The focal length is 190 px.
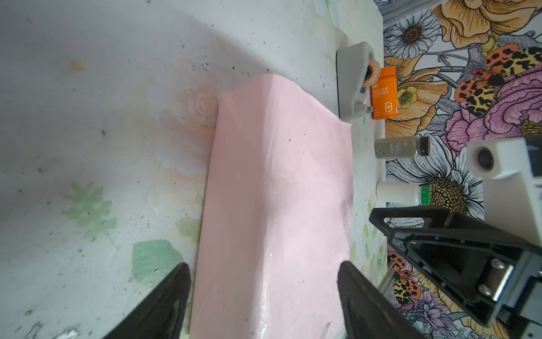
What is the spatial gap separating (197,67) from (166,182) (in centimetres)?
9.8

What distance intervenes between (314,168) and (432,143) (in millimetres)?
598

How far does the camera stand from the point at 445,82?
53.8 centimetres

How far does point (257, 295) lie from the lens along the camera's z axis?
123 millimetres

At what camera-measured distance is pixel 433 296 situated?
60.0 centimetres

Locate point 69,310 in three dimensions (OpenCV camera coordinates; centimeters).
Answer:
(-12.1, 7.8, 11.5)

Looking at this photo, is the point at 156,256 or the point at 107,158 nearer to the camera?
the point at 107,158

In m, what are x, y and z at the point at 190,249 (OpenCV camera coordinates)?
(-0.069, 0.064, 0.168)

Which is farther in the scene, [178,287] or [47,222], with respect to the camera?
[47,222]

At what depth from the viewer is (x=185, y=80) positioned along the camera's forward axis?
16.1 cm

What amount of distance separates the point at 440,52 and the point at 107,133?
2.500 feet

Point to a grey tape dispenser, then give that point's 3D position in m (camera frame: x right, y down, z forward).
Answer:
(353, 80), at (0.144, -0.146, 0.341)

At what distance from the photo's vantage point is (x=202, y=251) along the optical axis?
16.6 cm

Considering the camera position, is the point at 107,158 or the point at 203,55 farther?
the point at 203,55

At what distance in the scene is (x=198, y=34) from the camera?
0.17 m

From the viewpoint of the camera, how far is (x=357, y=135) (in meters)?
0.43

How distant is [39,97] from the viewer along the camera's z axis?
104 mm

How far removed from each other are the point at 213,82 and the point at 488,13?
0.71 m
